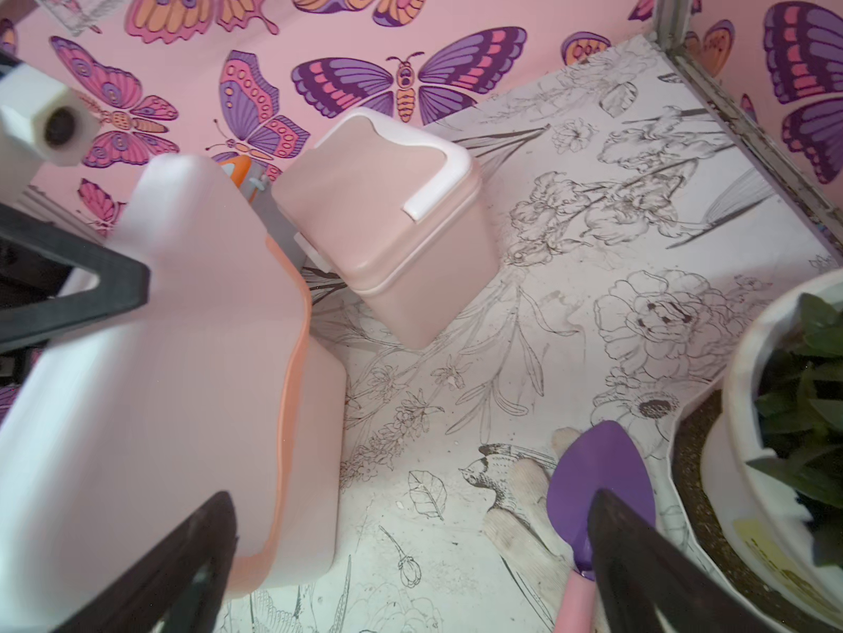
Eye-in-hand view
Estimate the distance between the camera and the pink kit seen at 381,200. roughly 323 millimeters
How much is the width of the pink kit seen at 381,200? roughly 149 millimeters
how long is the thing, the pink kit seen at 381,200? roughly 241 millimeters
